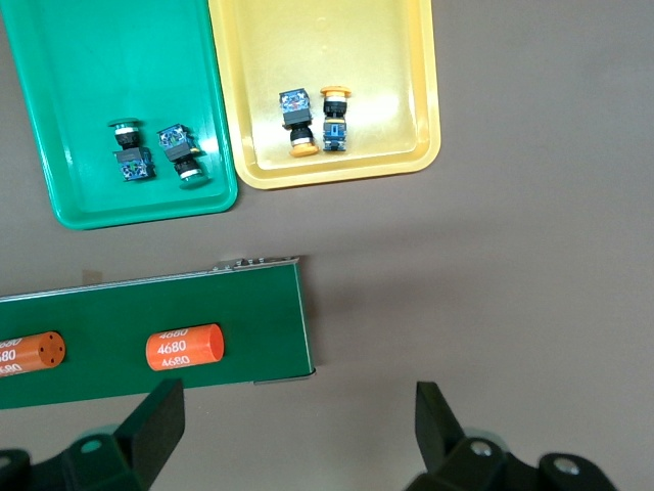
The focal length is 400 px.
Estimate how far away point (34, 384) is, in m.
0.523
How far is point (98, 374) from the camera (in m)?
0.519
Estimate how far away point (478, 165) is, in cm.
52.9
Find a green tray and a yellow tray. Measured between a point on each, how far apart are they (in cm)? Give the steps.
Green tray: at (98, 61), depth ~ 51.4 cm
Yellow tray: at (371, 46), depth ~ 50.3 cm
Difference across the image ~ 35.7 cm
Depth difference = 51.4 - 50.3 = 1.1 cm
Total distance = sqrt(difference across the image**2 + depth difference**2) = sqrt(35.7**2 + 1.1**2) = 35.7 cm
